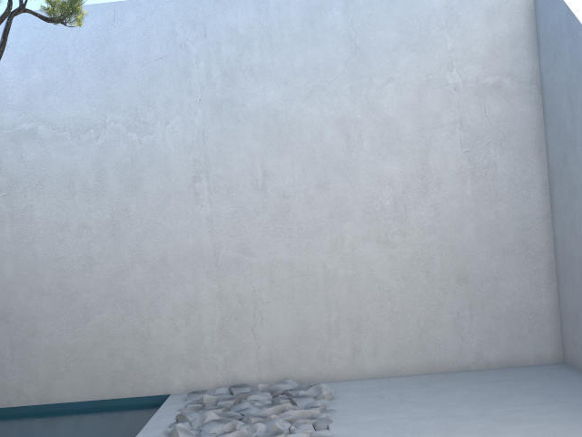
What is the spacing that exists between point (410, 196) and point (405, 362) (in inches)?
44.7

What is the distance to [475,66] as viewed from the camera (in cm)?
557

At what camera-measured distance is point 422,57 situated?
558 centimetres

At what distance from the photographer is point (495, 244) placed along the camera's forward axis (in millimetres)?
5537

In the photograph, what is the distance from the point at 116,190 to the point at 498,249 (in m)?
2.66

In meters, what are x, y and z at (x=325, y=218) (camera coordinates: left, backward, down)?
(-0.24, -5.55, 0.00)

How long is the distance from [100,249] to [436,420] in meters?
2.65

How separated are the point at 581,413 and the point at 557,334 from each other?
154cm

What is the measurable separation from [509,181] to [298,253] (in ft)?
4.96

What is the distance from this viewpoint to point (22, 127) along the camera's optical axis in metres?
5.59

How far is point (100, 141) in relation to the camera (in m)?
5.58

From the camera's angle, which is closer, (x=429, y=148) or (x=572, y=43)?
(x=572, y=43)

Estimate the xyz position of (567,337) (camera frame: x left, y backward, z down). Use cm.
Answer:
(-183, -538, 79)

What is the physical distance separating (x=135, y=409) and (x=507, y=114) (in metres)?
3.21

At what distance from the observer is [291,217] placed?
5555mm

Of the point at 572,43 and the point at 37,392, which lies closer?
the point at 572,43

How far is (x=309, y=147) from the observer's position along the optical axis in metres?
5.57

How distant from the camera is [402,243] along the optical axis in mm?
5543

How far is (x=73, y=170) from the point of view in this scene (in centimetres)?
558

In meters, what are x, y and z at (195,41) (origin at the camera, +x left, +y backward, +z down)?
(0.66, -5.60, -1.22)
